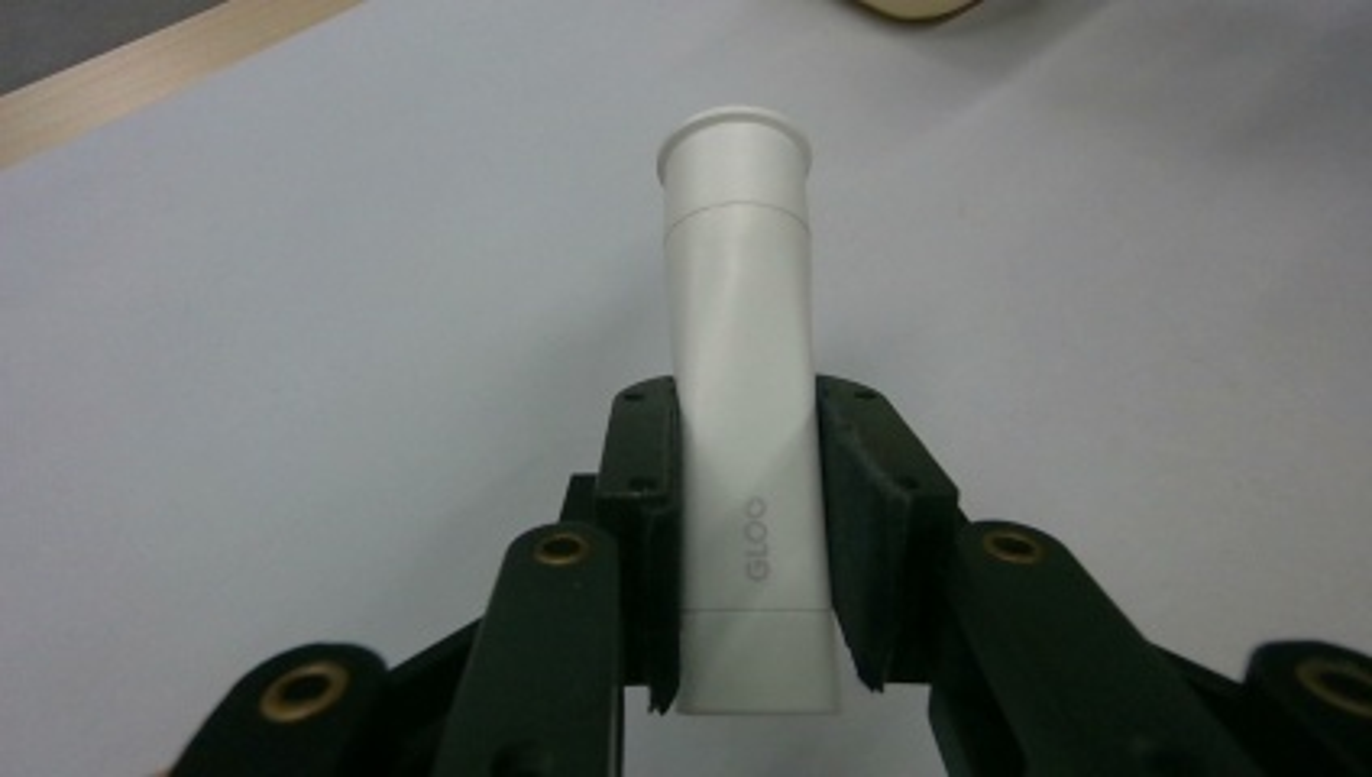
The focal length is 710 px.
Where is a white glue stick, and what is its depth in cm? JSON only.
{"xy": [736, 244], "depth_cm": 8.9}
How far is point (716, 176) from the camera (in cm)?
9.4
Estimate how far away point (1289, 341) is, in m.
0.17
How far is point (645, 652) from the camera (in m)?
0.07
